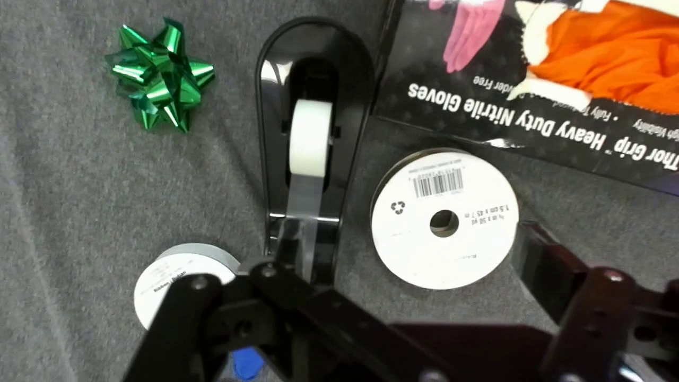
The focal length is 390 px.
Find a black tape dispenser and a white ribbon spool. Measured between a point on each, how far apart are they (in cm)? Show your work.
Black tape dispenser: at (347, 133), depth ≈ 21.4 cm
White ribbon spool: at (408, 250), depth ≈ 27.3 cm
Difference across the image ≈ 8.5 cm
Depth difference = 27.3 − 21.4 = 5.9 cm
Straight-line distance = √(difference across the image² + depth difference²) = √(8.5² + 5.9²) = 10.3 cm
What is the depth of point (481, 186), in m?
0.259
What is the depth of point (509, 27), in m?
0.195
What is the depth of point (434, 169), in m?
0.256
